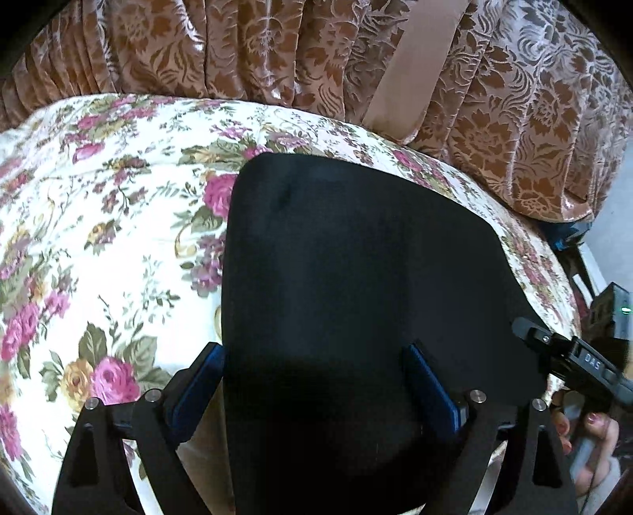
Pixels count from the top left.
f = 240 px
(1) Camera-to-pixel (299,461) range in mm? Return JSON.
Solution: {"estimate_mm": 80}
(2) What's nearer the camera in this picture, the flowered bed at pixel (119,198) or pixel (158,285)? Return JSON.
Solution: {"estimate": "pixel (158,285)"}
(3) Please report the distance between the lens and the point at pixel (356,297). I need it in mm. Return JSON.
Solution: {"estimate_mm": 126}
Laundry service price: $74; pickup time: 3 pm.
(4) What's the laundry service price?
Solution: $74
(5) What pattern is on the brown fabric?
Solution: It has a leafy floral pattern in shiny brown tones.
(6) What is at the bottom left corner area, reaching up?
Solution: It is a black gripper jaw with a blue pad.
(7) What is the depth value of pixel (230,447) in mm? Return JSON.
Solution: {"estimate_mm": 82}
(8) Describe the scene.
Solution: A black fabric item with rounded upper corners lies on a bedsheet printed with flowers. A shiny brown patterned cover is bunched up behind it. Two black gripper jaws with blue pads reach in from the bottom, and a hand holds a device at the right.
